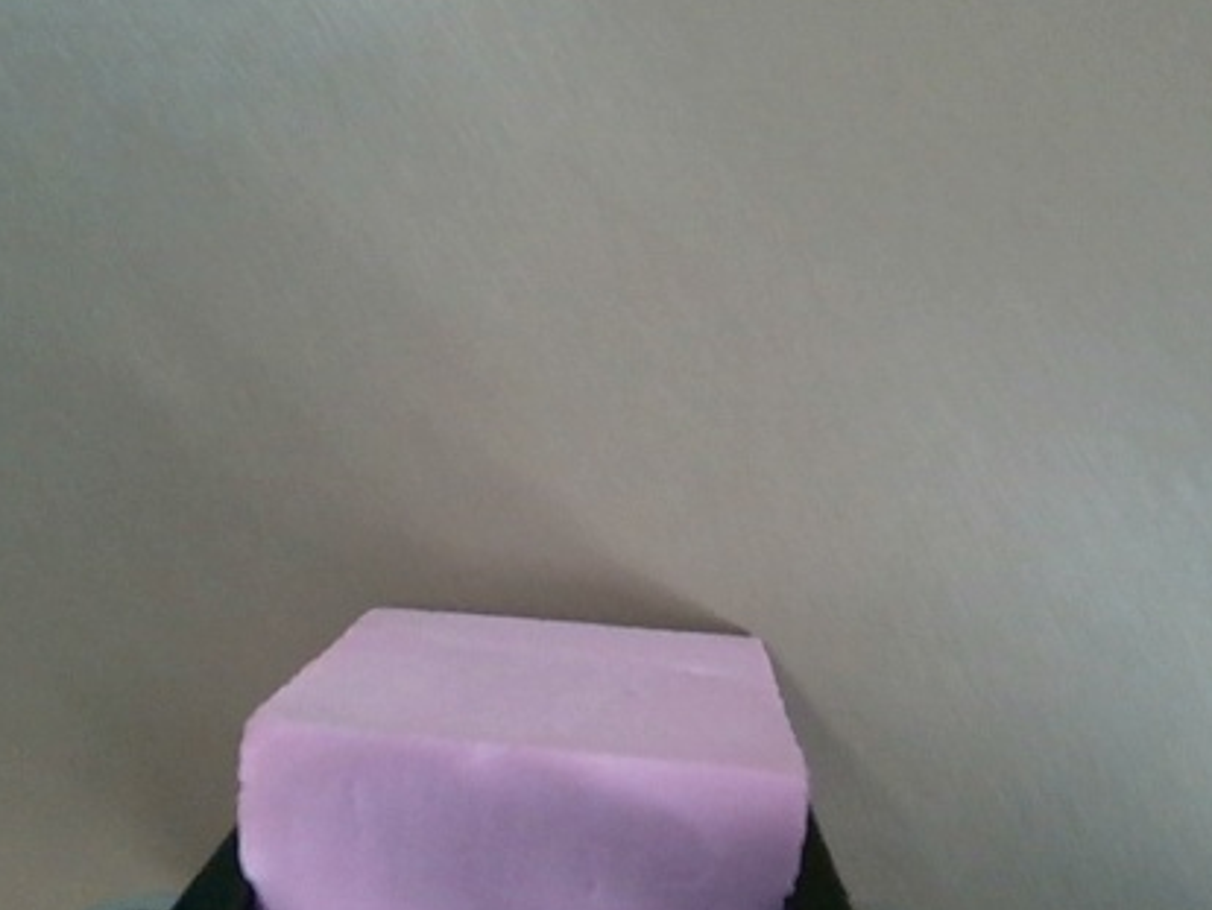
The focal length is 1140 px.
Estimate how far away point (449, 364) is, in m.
0.177
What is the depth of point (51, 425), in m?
0.179
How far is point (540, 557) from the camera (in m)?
0.180
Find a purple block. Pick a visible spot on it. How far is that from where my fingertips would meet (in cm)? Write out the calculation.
Where the fingertips would meet: pixel (535, 871), depth ≈ 16.4 cm
Purple block: pixel (522, 832), depth ≈ 11.7 cm
Forward = object depth - fingertip depth = 11.7 - 16.4 = -4.7 cm
Right of the fingertips ≈ 0.2 cm
Down from the fingertips ≈ -2.2 cm
Distance = √(forward² + right² + down²) = √((-4.7)² + 0.2² + (-2.2)²) = 5.2 cm
